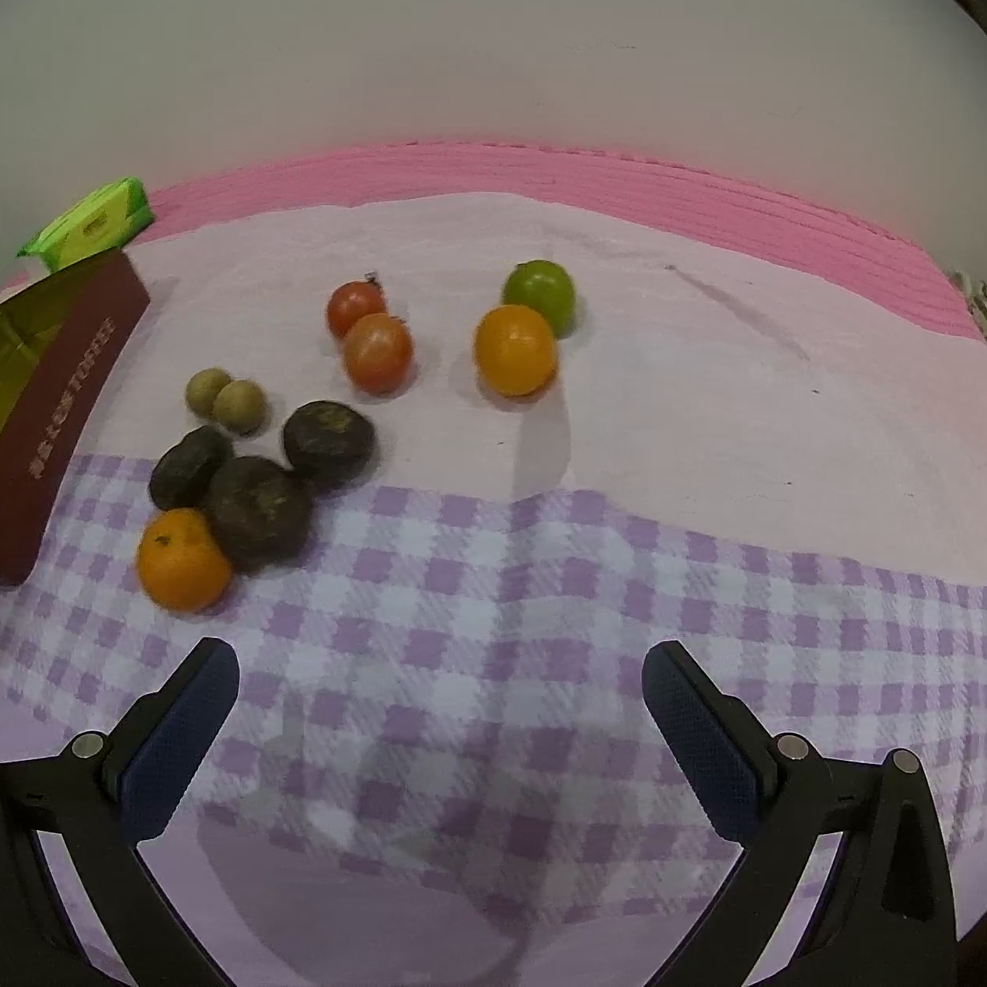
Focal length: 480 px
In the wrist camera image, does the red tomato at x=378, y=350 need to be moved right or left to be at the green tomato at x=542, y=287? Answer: right
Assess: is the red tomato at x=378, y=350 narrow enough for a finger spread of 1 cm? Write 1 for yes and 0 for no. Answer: 0
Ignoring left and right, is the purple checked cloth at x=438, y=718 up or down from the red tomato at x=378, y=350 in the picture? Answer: down
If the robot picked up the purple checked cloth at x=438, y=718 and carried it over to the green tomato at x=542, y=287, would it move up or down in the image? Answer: up
